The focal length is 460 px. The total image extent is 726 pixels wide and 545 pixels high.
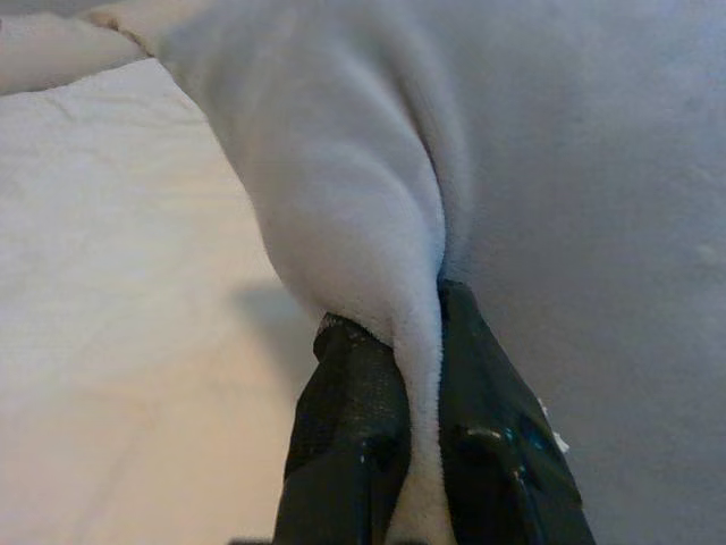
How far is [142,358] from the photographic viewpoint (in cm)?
28.4

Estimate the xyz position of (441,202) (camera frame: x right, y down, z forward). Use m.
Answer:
(0.016, -0.015, 0.098)

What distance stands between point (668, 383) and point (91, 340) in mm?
314

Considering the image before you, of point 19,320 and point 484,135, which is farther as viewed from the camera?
point 19,320

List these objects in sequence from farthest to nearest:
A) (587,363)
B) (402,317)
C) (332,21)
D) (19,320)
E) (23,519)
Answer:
(19,320) → (23,519) → (332,21) → (587,363) → (402,317)

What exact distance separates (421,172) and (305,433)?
0.183 ft

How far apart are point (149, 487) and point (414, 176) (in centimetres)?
21.3

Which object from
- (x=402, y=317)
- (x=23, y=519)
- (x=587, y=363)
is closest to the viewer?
(x=402, y=317)

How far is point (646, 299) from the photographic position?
0.298 feet

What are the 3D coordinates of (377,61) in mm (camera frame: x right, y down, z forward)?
(3, -49, 106)

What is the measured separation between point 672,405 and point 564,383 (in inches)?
0.74

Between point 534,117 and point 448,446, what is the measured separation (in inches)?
2.98

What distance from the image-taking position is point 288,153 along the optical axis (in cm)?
10.8

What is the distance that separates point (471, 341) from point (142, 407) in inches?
9.58

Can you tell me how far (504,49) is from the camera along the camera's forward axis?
0.104 m

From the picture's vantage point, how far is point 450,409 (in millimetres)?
61

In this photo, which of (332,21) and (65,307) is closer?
(332,21)

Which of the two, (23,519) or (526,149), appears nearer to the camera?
(526,149)

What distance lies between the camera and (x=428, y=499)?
64 millimetres

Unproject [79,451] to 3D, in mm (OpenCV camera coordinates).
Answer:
(-147, 91, 235)

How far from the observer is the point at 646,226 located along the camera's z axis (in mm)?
94

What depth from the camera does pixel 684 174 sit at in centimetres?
9.5

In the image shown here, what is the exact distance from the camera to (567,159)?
0.328ft
